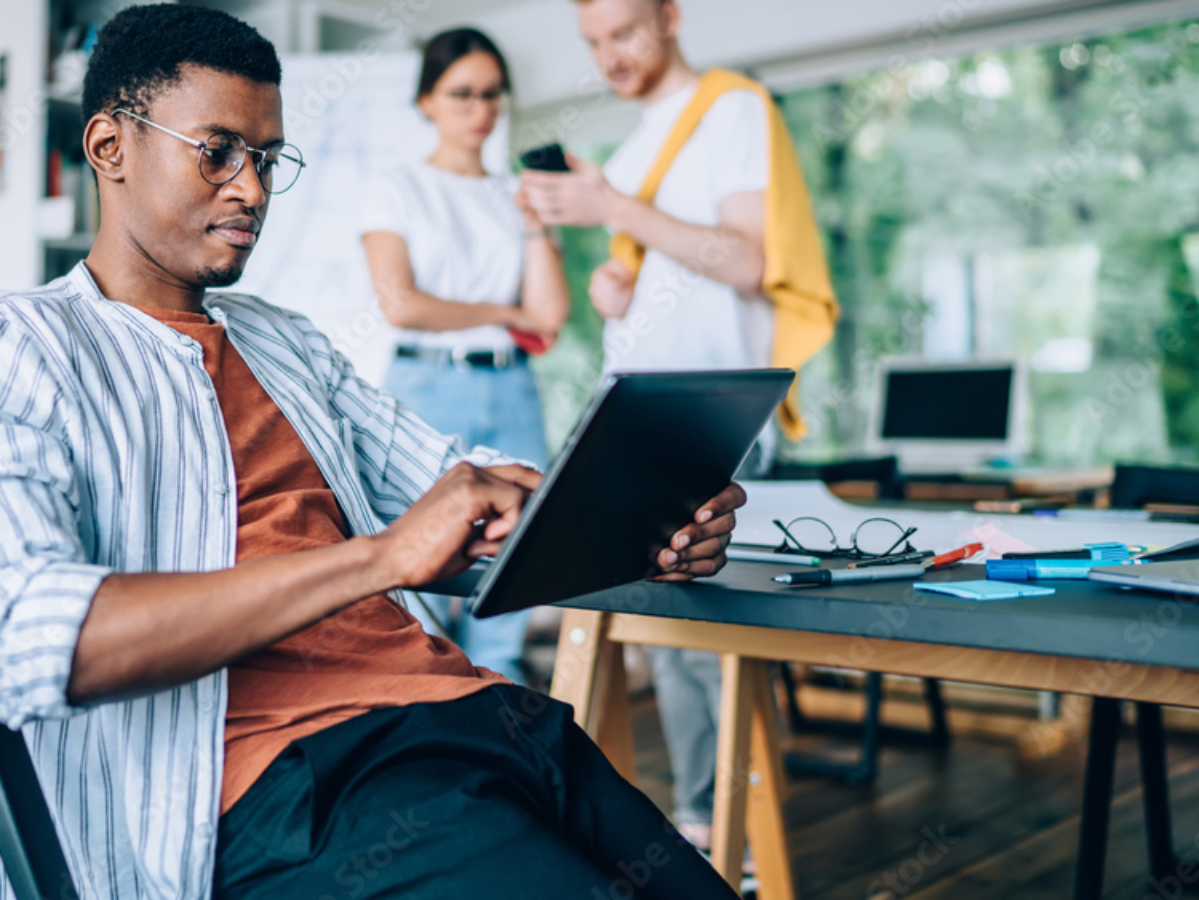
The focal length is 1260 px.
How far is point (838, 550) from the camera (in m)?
1.343
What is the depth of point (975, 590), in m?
1.024
